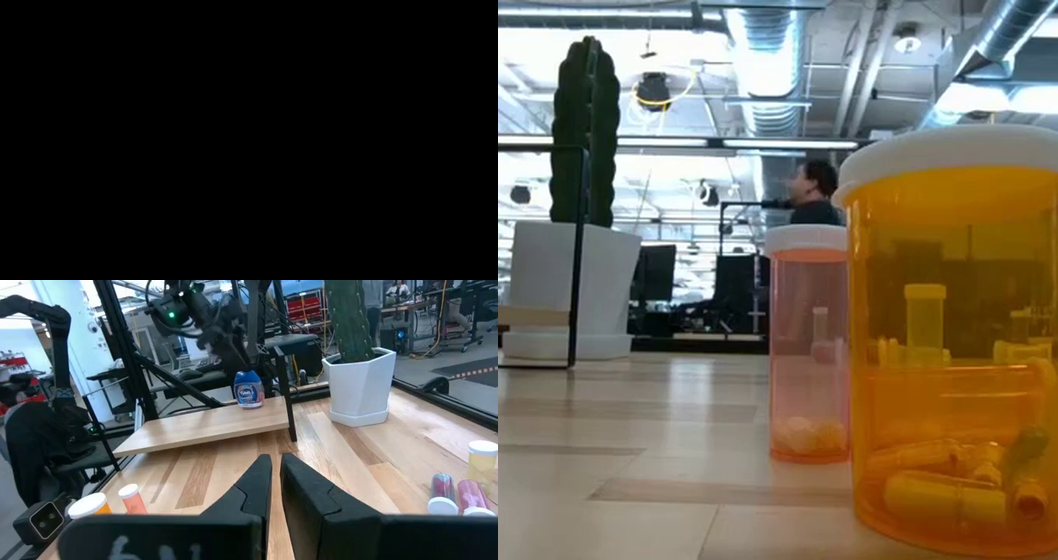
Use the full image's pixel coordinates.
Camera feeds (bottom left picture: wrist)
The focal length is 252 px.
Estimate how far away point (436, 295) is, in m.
3.784
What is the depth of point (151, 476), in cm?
55.8
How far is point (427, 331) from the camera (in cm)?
403.2
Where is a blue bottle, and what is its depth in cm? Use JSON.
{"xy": [249, 390], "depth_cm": 66.3}
